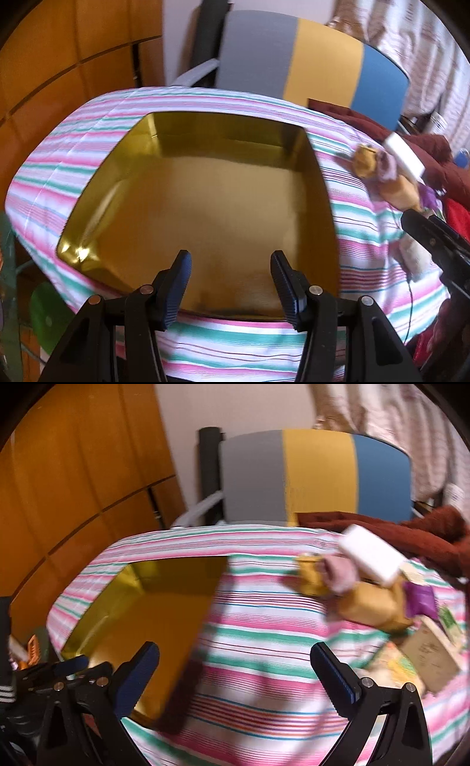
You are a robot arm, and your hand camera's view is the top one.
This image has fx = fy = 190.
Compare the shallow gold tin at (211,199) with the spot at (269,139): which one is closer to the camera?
the shallow gold tin at (211,199)
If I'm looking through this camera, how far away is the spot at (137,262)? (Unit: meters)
0.168 m
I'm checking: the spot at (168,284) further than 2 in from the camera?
yes
